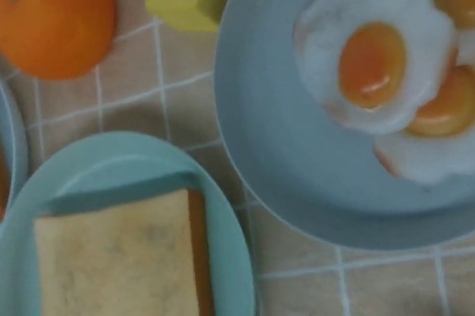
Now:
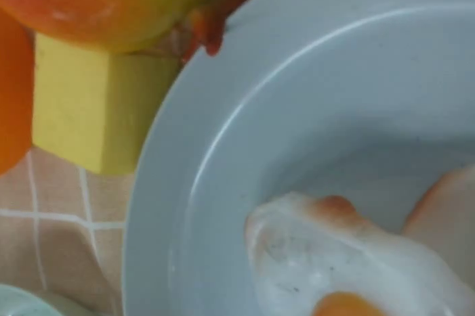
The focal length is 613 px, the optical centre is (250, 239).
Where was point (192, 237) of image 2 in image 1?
[234, 67]
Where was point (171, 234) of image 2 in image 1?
[221, 66]
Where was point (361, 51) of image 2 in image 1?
out of view
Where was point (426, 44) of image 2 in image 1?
out of view
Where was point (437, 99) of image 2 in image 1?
out of view
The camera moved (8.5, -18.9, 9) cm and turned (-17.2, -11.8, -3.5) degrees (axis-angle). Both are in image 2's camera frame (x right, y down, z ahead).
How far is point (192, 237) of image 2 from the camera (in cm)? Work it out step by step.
In image 1: (234, 67)
Lens distortion: small
Without the rotation = (234, 67) rotated by (17.2, 11.8, 3.5) degrees = (388, -160)
Parallax in y = -160 − 237 = -397 px
Pixels from centre = -160 − 239 = -399 px
Depth = (focal length × move down − pixels from centre × move ahead) / parallax = (613 × (-18.9) − (-399) × 9) / (-397) = (-11585.7 − (-3591)) / (-397) = -7994.7 / (-397) = 20.1 cm
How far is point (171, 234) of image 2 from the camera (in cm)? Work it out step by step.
In image 1: (221, 66)
Lens distortion: small
Without the rotation = (221, 66) rotated by (17.2, 11.8, 3.5) degrees = (373, -161)
Parallax in y = -161 − 234 = -395 px
Pixels from centre = -161 − 239 = -400 px
Depth = (focal length × move down − pixels from centre × move ahead) / parallax = (613 × (-18.9) − (-400) × 9) / (-395) = (-11585.7 − (-3600)) / (-395) = -7985.7 / (-395) = 20.2 cm
